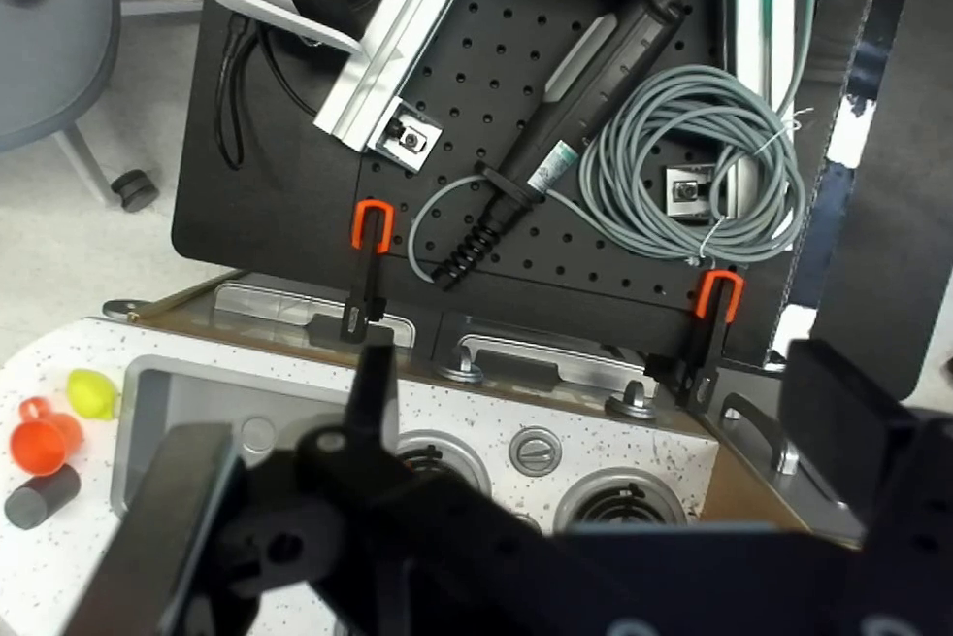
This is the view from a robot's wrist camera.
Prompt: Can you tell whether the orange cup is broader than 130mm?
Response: No

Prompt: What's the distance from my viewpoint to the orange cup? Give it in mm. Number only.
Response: 708

